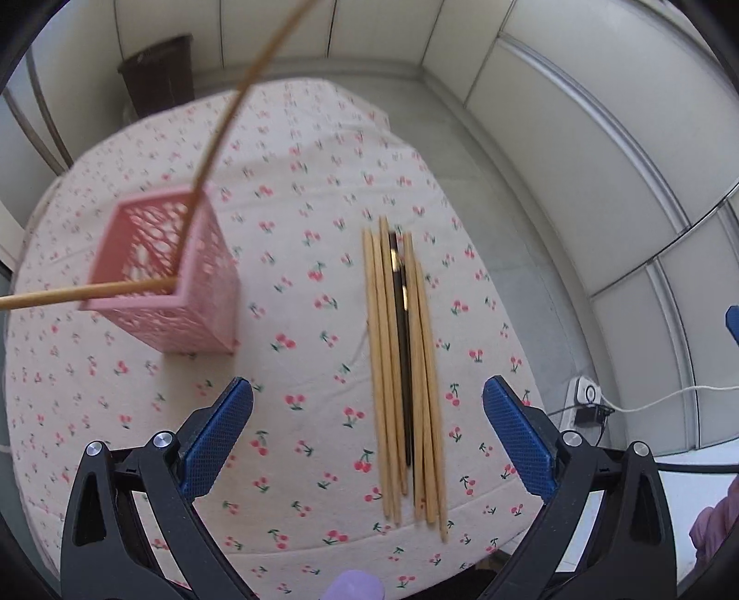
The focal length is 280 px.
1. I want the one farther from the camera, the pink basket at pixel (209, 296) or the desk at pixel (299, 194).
The desk.
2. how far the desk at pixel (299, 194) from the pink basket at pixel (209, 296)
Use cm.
15.5 cm.
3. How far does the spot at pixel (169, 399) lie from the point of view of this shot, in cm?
16.7 cm.
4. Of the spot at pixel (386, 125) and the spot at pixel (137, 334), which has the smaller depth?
The spot at pixel (137, 334).
